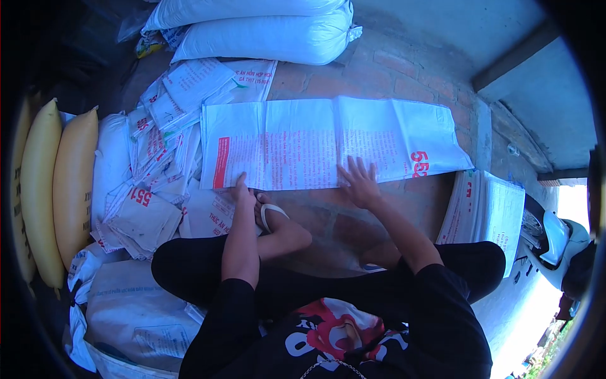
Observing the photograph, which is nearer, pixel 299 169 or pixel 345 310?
pixel 345 310

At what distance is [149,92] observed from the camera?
672 millimetres

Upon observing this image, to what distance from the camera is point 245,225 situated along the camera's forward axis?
47.1 cm

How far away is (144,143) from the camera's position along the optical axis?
60.8 centimetres

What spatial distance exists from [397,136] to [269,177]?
0.489m

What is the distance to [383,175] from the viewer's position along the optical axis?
2.024 feet

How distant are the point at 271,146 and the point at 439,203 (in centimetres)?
68.8

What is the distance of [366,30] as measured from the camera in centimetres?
64.0

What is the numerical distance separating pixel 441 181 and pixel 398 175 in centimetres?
22.7

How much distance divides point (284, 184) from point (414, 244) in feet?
1.521

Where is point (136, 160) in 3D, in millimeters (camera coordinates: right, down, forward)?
(-762, -147, 604)

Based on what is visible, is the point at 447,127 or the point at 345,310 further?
the point at 447,127

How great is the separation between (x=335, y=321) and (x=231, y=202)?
52.0 cm

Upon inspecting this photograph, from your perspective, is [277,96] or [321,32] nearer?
[321,32]

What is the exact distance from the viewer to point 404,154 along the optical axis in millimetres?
611

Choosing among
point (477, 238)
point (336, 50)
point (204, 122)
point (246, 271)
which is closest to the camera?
point (246, 271)

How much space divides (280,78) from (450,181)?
817 mm

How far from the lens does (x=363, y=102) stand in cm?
64.3

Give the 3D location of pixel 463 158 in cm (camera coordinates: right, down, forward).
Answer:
(59.8, -13.3, 55.2)

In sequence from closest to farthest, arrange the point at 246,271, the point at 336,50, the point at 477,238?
the point at 246,271 < the point at 477,238 < the point at 336,50

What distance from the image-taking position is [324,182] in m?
0.660

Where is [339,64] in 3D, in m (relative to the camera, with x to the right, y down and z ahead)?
(0.129, -0.503, 0.626)

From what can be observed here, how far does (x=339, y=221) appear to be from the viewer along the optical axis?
674 mm
